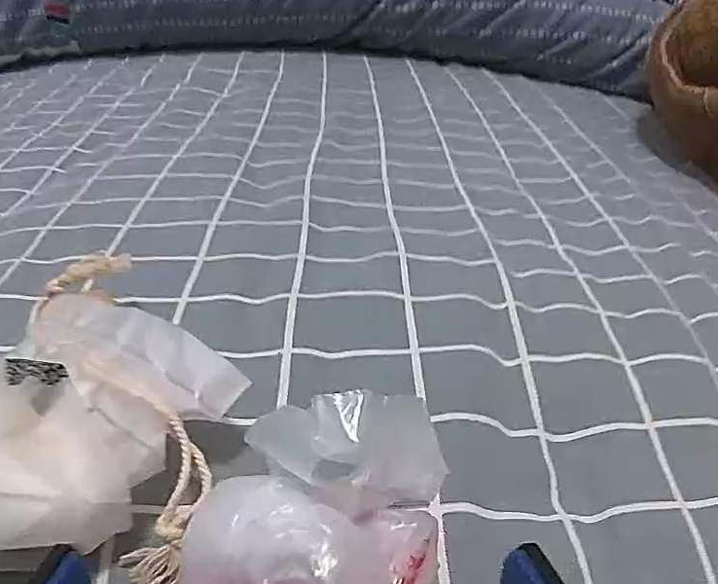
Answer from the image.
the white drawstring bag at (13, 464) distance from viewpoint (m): 0.133
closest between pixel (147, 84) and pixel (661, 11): pixel (147, 84)
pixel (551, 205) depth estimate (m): 0.389
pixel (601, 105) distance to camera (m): 0.661
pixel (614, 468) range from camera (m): 0.197
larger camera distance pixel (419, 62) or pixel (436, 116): pixel (419, 62)
